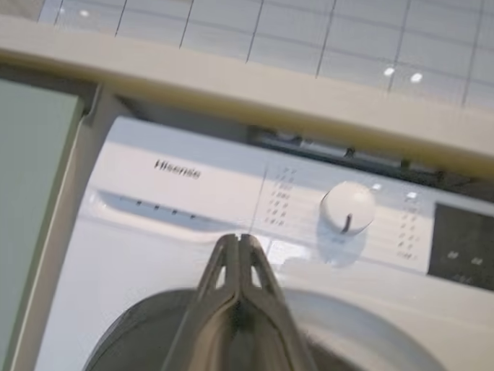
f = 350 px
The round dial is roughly 0.055 meters across.
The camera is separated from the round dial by 0.357 meters.
